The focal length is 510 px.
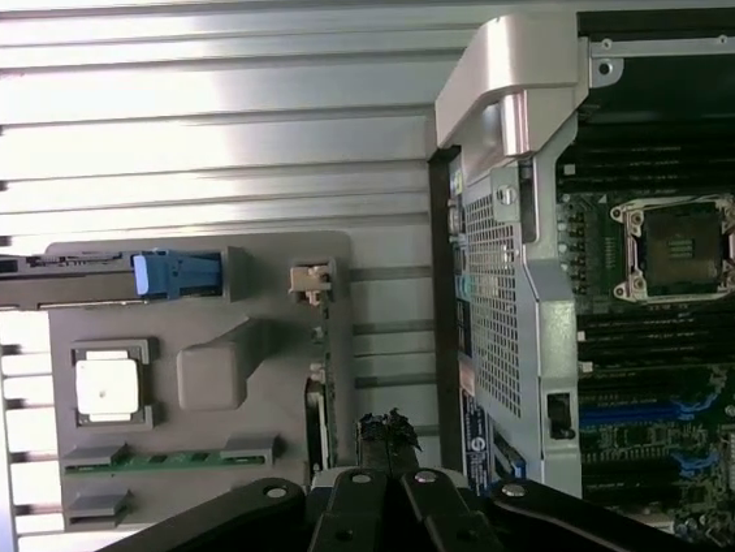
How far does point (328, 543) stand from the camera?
8.1 centimetres

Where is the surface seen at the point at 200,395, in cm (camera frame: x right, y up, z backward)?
(-7.6, -5.4, -23.1)

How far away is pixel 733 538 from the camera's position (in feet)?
1.231

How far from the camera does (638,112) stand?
1.141 feet

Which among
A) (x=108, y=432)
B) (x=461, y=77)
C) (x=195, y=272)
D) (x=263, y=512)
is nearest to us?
(x=263, y=512)

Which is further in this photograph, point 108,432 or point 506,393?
point 108,432

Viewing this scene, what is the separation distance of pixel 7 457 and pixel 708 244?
537 millimetres

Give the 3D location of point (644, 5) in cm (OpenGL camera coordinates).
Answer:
(20.4, 19.9, -37.9)

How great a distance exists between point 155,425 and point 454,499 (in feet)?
1.041

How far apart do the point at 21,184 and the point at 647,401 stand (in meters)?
0.484

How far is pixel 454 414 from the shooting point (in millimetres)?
368

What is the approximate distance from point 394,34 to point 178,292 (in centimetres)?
24.7

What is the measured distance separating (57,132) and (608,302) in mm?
418

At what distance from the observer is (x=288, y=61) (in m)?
0.373

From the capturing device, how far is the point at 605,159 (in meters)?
0.363

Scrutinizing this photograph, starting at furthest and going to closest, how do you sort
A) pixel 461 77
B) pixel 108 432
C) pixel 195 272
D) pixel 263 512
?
pixel 108 432 → pixel 195 272 → pixel 461 77 → pixel 263 512

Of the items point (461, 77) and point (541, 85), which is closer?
point (541, 85)

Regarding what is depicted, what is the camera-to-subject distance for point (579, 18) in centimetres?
21.1

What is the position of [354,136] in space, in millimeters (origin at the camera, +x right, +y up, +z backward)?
(-10, 102, -376)

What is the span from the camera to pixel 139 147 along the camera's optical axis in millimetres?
371

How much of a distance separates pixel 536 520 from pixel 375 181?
1.010 feet

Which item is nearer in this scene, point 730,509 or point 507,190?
point 507,190

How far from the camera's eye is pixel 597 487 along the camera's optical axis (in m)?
0.370
